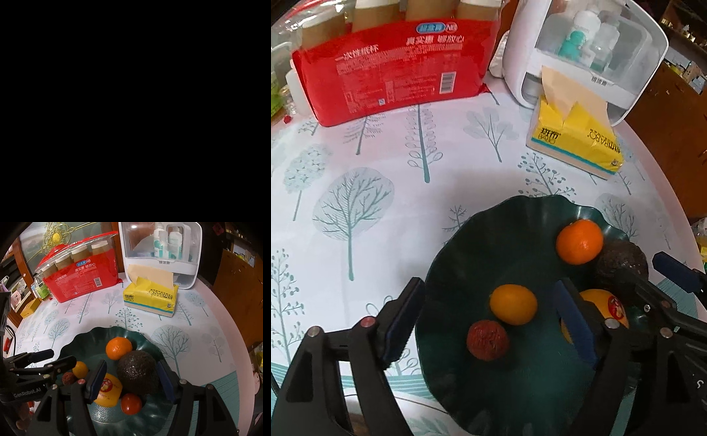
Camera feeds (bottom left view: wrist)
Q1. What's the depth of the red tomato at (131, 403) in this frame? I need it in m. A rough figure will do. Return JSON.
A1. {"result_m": 0.12}

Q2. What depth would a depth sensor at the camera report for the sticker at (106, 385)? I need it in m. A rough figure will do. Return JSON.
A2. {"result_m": 0.11}

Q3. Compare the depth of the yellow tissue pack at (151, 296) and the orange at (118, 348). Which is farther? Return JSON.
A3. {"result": "yellow tissue pack"}

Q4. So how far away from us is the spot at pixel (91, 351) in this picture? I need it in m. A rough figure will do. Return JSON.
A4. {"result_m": 0.20}

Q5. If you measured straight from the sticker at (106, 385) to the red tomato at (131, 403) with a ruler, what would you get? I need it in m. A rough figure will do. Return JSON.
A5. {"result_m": 0.05}

